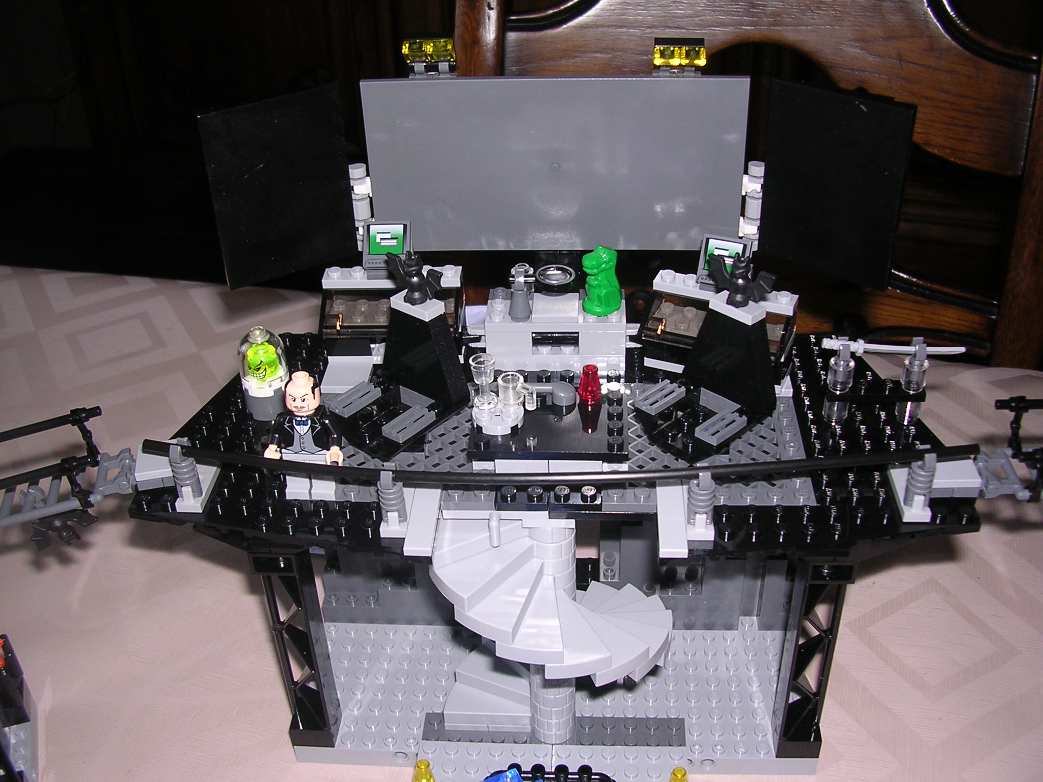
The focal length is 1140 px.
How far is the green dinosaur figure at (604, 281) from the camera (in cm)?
38.9
